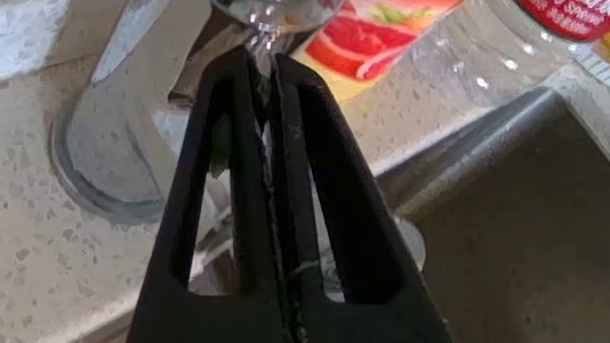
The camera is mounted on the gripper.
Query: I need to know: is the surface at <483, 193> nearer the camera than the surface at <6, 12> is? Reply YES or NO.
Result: NO
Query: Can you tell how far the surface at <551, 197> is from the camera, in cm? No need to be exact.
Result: 43 centimetres
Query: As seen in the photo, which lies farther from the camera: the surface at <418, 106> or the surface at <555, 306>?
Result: the surface at <555, 306>
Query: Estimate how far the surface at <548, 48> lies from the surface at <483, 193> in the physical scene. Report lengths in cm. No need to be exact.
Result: 16 centimetres
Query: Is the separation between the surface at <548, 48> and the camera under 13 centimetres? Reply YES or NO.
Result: NO
